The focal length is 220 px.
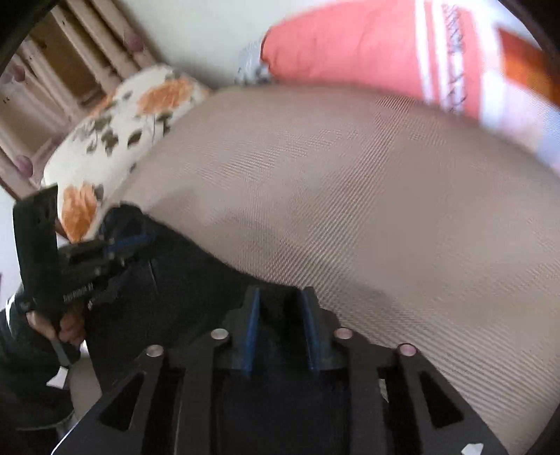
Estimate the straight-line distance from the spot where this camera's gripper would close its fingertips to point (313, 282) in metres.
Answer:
0.029

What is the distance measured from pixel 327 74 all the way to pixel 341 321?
326 mm

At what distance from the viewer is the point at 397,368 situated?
0.058m

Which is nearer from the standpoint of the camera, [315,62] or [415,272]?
[415,272]

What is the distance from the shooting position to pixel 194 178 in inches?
10.86

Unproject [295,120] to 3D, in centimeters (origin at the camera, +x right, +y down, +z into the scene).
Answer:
(2.3, -15.4, 25.4)

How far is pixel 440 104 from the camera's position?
0.157 meters

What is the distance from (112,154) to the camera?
41.9 cm

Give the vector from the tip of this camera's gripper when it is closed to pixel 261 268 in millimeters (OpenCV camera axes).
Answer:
(-14, -12, 39)

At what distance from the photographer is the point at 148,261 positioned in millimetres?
198

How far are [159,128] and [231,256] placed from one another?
1.618 ft

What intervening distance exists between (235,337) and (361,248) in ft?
0.347

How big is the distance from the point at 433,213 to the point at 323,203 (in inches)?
3.60

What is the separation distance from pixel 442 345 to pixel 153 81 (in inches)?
33.89

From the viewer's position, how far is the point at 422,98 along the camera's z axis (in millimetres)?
173

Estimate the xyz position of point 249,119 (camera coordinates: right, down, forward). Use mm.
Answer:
(-45, -186, 304)

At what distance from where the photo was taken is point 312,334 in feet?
0.262

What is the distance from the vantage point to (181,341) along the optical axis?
0.145 meters

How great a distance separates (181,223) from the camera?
0.777 feet

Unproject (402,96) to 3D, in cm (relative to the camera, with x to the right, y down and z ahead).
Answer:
(15.8, -17.9, 19.7)

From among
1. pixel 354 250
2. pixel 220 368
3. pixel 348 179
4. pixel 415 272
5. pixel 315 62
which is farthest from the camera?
pixel 315 62

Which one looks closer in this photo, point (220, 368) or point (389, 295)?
point (220, 368)

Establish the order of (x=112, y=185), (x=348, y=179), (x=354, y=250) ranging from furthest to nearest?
(x=112, y=185)
(x=348, y=179)
(x=354, y=250)

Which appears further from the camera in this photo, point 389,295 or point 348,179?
point 348,179

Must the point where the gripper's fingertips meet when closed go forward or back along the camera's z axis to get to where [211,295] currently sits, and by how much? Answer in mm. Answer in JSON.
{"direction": "forward", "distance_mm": 31}

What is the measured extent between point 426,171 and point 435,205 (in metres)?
0.037

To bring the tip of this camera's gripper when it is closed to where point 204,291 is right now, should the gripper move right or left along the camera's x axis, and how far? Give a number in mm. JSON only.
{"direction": "left", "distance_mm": 60}
